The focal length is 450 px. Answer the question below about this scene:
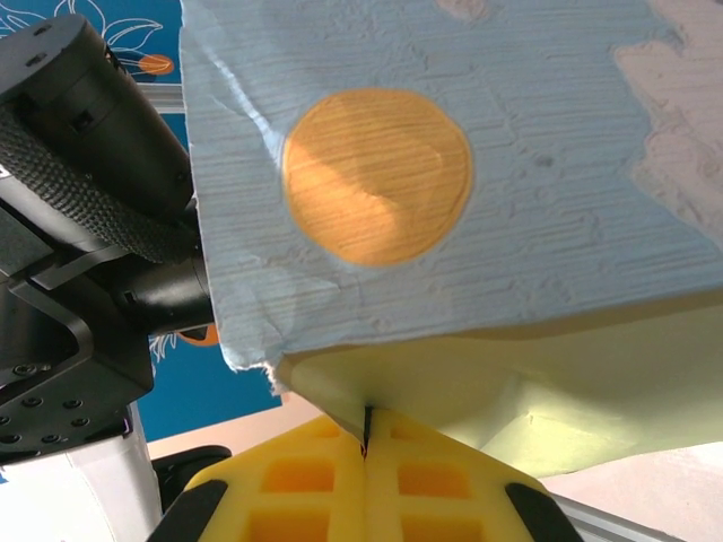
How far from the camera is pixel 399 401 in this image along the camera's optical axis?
0.286 ft

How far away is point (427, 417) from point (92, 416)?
0.155m

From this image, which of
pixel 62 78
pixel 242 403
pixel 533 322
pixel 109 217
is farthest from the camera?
pixel 242 403

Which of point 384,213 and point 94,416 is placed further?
point 94,416

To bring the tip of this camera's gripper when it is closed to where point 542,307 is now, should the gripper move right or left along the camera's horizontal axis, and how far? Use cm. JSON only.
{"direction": "right", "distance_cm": 2.6}

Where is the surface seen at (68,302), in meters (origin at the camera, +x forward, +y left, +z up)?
(0.157, 0.104, -0.011)

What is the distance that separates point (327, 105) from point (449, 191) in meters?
0.025

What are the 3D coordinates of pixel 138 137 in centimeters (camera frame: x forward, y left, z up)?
(13.3, 6.7, 4.0)

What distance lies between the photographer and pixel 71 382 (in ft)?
0.539

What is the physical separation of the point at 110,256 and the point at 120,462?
133 mm

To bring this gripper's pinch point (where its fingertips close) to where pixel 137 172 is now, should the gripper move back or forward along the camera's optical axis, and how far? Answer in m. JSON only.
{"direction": "forward", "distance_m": 0.042}

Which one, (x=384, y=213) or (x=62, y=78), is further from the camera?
(x=62, y=78)

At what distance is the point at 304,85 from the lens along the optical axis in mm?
77

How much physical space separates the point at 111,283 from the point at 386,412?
0.456 feet

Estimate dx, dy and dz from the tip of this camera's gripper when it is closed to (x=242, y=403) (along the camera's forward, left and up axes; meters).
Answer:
(0.750, 0.224, -0.219)

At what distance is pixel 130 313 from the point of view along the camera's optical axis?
0.182 metres

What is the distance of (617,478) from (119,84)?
428mm

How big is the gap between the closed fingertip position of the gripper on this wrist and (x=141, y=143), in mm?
107

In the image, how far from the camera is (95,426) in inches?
7.58

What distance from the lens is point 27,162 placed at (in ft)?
0.389

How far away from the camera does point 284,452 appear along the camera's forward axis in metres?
0.072

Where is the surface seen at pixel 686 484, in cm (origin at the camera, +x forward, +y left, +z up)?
(31.2, -23.2, -15.2)

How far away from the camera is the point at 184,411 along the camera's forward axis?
0.804 meters

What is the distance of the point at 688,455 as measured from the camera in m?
0.308

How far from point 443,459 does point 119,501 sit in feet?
0.863

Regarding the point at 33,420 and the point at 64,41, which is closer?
the point at 64,41

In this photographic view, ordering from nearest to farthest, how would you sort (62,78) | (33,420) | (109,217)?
(62,78) → (109,217) → (33,420)
